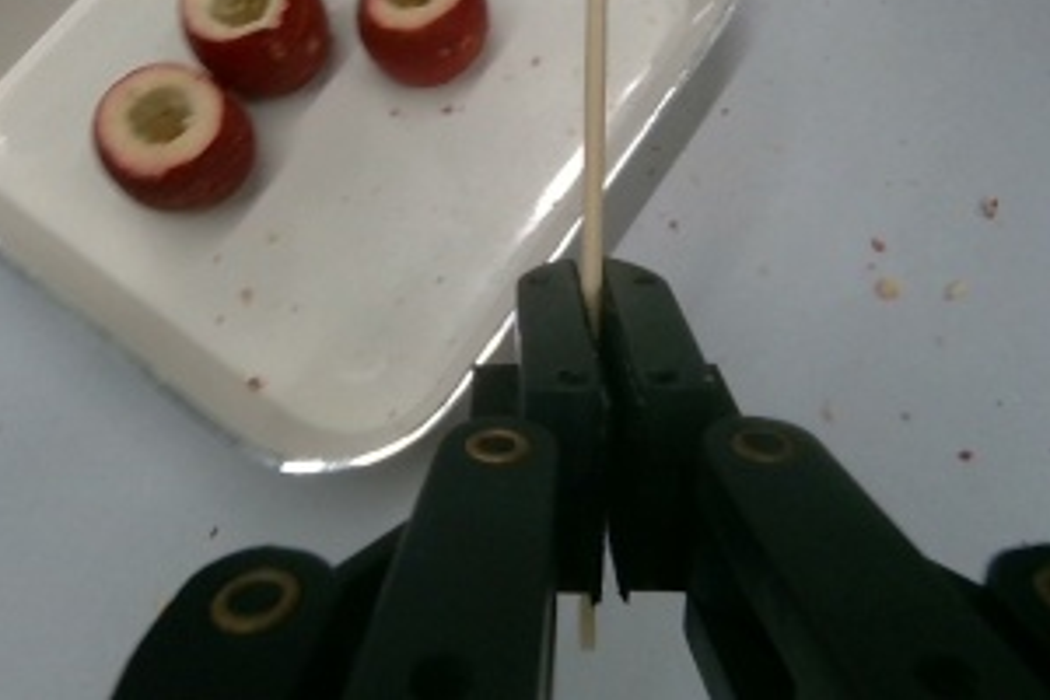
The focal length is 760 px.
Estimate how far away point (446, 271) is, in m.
0.159
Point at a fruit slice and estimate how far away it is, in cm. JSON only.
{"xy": [176, 131], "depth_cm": 15.8}
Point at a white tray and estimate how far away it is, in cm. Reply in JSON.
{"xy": [309, 306], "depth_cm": 15.8}
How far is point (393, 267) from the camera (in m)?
0.159
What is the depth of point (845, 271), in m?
0.154
